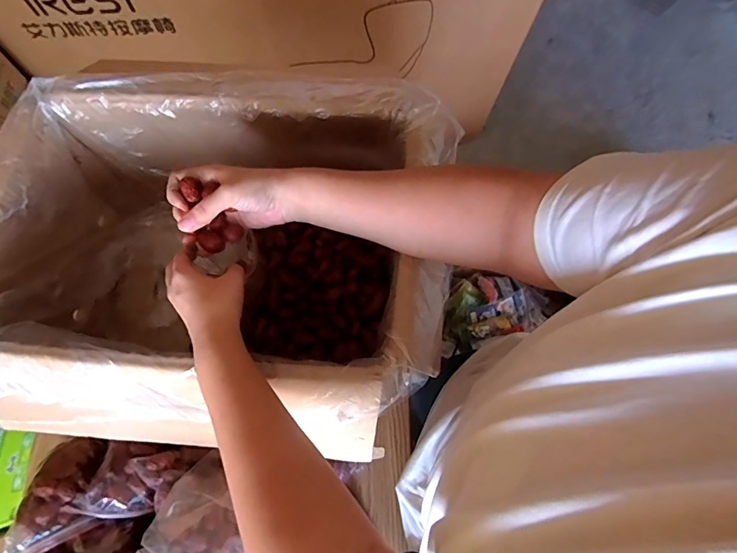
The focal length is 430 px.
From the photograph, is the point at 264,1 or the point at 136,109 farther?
the point at 264,1

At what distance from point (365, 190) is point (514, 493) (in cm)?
27.6

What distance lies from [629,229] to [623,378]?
0.098m

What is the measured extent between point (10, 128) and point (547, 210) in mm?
581

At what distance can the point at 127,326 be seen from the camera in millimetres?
660

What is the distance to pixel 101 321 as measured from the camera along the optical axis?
65.9cm

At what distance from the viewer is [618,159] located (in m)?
0.357

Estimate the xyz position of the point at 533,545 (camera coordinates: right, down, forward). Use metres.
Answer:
(0.078, 0.130, 0.214)

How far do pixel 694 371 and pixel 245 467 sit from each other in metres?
0.273

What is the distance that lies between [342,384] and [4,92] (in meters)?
1.247

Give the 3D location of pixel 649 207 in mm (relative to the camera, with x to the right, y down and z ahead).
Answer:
(165, -41, 268)

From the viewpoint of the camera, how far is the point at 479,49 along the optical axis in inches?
46.54

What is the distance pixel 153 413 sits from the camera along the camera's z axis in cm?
43.1

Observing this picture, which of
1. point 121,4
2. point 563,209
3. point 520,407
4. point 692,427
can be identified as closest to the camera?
point 692,427

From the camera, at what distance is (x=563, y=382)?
0.851 ft

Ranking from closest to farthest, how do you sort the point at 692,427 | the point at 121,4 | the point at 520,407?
the point at 692,427
the point at 520,407
the point at 121,4

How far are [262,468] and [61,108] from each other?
1.598ft

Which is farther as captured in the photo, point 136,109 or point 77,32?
point 77,32

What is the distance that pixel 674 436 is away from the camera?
196mm

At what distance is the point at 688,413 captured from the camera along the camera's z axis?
0.197 metres

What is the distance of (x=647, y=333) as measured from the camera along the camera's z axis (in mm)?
233

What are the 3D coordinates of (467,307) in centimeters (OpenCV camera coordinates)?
(25.9, 8.2, 117.3)

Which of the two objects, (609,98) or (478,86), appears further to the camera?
(609,98)
